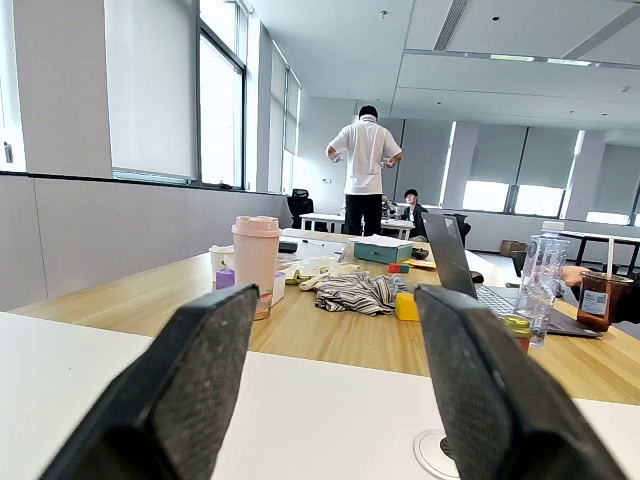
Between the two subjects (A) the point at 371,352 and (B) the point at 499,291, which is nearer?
(A) the point at 371,352

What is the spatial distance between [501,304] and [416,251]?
0.550 metres

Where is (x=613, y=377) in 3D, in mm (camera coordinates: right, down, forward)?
(427, 172, 448)

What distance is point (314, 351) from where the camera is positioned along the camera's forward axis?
0.449 metres

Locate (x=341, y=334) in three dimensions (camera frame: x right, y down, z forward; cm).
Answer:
(2.2, 12.1, 51.0)

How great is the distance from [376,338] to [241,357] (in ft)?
1.463

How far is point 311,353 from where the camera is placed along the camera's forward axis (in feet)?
1.451

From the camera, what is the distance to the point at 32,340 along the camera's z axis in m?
0.394

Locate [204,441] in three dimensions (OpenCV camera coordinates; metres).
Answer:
(-0.027, 0.039, 0.066)

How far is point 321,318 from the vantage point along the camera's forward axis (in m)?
0.568

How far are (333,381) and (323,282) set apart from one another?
353 millimetres

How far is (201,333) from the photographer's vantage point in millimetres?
64

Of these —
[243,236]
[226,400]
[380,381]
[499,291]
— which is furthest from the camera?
[499,291]

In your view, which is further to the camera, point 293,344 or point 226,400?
point 293,344

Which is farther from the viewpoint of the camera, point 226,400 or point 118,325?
point 118,325

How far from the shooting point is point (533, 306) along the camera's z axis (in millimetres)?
556

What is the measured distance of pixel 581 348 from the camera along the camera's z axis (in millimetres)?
545

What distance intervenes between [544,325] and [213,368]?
24.99 inches

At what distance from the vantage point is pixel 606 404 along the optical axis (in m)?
0.359

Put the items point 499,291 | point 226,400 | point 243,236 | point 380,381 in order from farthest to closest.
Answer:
point 499,291, point 243,236, point 380,381, point 226,400

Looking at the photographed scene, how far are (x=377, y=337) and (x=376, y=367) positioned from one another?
9.5cm

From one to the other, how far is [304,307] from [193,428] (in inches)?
21.79

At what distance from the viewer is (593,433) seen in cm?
4.9
